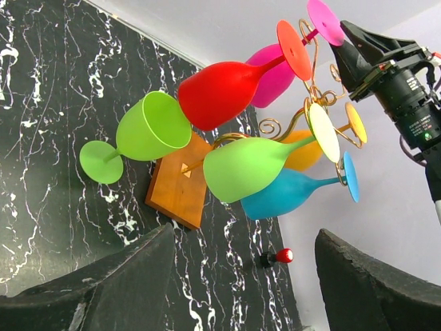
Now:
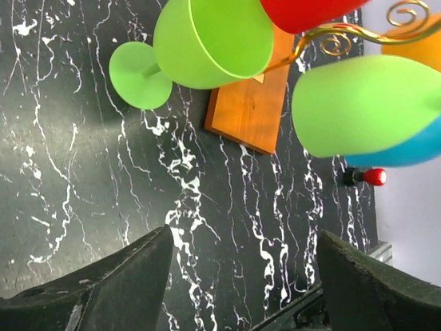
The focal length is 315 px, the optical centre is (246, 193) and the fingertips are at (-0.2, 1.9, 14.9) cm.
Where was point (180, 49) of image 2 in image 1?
[134, 130]
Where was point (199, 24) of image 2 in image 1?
[148, 117]
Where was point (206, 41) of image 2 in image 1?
[151, 125]
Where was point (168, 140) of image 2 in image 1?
[117, 207]
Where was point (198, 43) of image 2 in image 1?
[146, 125]
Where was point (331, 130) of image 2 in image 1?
[226, 176]
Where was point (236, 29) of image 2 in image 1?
[169, 127]
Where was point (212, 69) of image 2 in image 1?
[154, 141]
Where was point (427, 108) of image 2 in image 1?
[274, 158]
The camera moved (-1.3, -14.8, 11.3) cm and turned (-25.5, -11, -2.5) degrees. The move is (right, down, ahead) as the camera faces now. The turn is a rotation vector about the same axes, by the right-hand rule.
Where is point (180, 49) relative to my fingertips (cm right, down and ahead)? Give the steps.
Same point in image 1: (134, 130)
Lens distortion: small
Without the rotation = (134, 130) rotated by (25.5, 11, 2.5) degrees = (189, -39)
Disparity in y = -39 - 49 = -88 px
Pixels from centre = -39 - 193 = -232 px
Depth = (focal length · move down - pixels from centre · move ahead) / disparity = (315 · (-14.8) - (-232) · 11.3) / (-88) = (-4662 - (-2621.6)) / (-88) = -2040.4 / (-88) = 23.2 cm
Right of the camera ≈ -4.9 cm
Down from the camera ≈ -10.8 cm
Offset = (right, down, depth) - fingertips = (-4.9, -10.8, 23.2) - (-0.2, 1.9, 14.9) = (-4.7, -12.7, 8.3) cm
Is that point where the fingertips would close? no
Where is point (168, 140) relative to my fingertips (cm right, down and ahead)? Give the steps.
Same point in image 1: (117, 207)
Lens distortion: small
Without the rotation = (117, 207) rotated by (25.5, 11, 2.5) degrees = (179, 58)
Disparity in y = 58 - 140 = -82 px
Pixels from centre = 58 - 193 = -135 px
Depth = (focal length · move down - pixels from centre · move ahead) / disparity = (315 · (-14.8) - (-135) · 11.3) / (-82) = (-4662 - (-1525.5)) / (-82) = -3136.5 / (-82) = 38.2 cm
Right of the camera = (x - centre x) · depth / focal length = (168 - 246) · 38.2 / 315 = -9.5 cm
Down from the camera = (y - centre y) · depth / focal length = (140 - 193) · 38.2 / 315 = -6.4 cm
Offset = (right, down, depth) - fingertips = (-9.5, -6.4, 38.2) - (-0.2, 1.9, 14.9) = (-9.3, -8.3, 23.3) cm
Is that point where the fingertips would close? no
